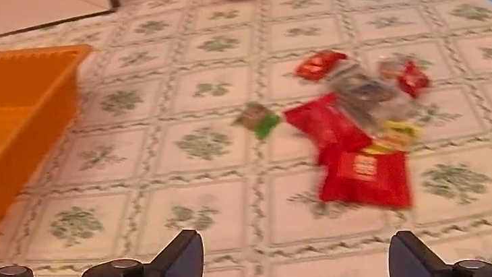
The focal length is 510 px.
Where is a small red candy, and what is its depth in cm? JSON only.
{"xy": [317, 64], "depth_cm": 50.1}
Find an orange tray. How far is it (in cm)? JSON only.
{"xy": [40, 66], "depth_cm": 50.5}
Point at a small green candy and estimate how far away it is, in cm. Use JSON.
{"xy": [257, 118], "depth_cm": 44.3}
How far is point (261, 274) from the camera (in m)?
0.320
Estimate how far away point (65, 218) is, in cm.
38.2
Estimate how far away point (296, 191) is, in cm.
38.0
